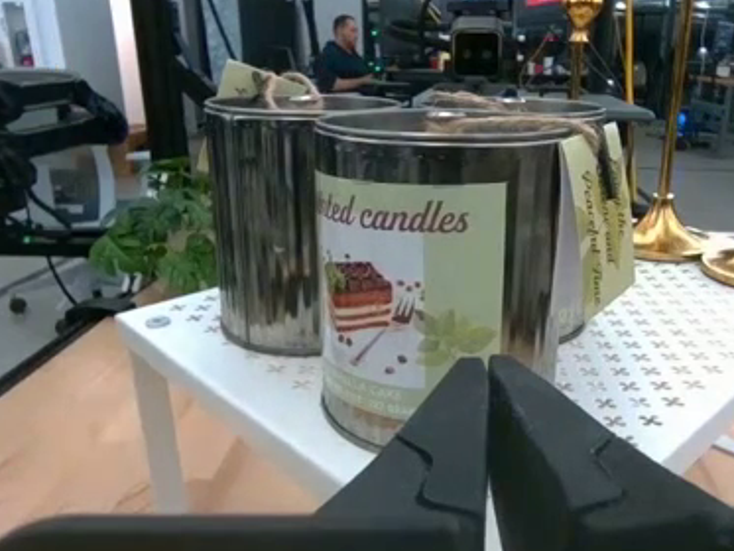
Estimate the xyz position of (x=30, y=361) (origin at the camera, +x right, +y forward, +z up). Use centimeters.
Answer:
(-28.2, 56.5, -7.2)

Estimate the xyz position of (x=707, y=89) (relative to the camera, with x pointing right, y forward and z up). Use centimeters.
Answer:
(309.4, 550.1, 169.1)

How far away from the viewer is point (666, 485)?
0.199ft

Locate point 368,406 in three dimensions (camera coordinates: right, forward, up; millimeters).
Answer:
(1, 179, -36)

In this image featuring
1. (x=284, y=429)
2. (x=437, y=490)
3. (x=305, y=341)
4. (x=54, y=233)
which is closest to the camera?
(x=437, y=490)

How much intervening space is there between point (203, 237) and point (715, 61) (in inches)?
237.28

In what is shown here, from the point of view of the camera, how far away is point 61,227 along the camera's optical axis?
2.890 feet

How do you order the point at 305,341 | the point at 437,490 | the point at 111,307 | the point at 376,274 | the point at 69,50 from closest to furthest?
the point at 437,490 < the point at 376,274 < the point at 305,341 < the point at 111,307 < the point at 69,50

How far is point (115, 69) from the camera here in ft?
16.51

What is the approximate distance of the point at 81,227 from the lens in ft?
2.78

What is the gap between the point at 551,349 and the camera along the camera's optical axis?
6.94 inches

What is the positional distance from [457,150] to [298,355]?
0.389 feet

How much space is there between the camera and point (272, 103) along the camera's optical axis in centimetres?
24.8

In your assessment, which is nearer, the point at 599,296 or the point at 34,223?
the point at 599,296

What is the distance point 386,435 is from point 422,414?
0.334 ft

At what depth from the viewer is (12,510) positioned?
14.96 inches

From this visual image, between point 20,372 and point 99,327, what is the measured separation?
9.3 centimetres

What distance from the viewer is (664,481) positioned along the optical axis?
0.06 m

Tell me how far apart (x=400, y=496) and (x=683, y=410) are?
0.556 ft

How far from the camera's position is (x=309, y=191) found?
0.22 meters

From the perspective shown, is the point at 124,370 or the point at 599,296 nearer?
the point at 599,296

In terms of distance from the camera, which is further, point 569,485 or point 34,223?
point 34,223

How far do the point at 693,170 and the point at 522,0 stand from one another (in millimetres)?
4674
